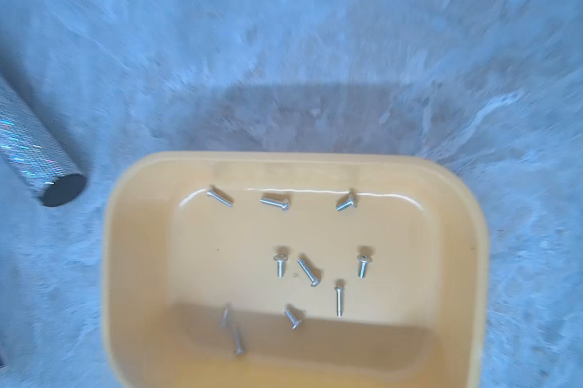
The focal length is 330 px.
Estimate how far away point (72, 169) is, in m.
0.281
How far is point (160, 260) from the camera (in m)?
0.278
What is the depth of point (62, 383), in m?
0.316
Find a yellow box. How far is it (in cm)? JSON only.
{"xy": [188, 250], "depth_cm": 28.2}
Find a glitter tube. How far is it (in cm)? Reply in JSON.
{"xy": [61, 183], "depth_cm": 27.6}
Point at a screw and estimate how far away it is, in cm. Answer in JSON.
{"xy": [346, 201], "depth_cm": 25.2}
